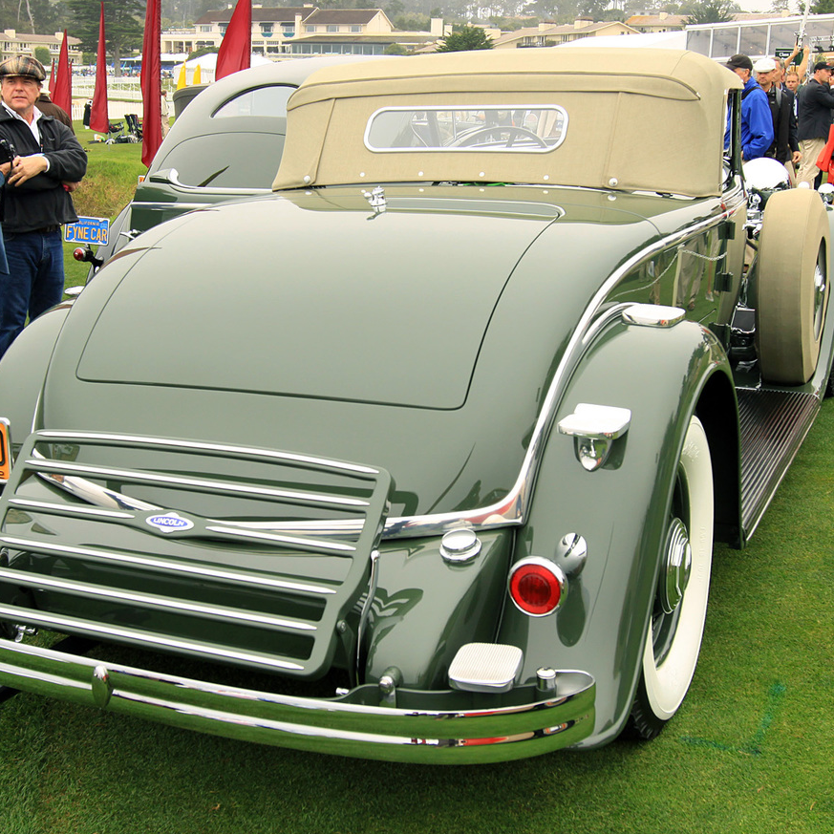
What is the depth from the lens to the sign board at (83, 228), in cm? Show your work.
Edges: (63, 227), (108, 230)
Actual size parallel to the image plane ~ 30.9 cm
Apparent size = sqrt((108 - 63)**2 + (230 - 227)**2) = 45 px
Focal length ~ 940 px
Distance from the camera = focal length * actual size / apparent size = 940 * 30.9 / 45 = 645.5 cm
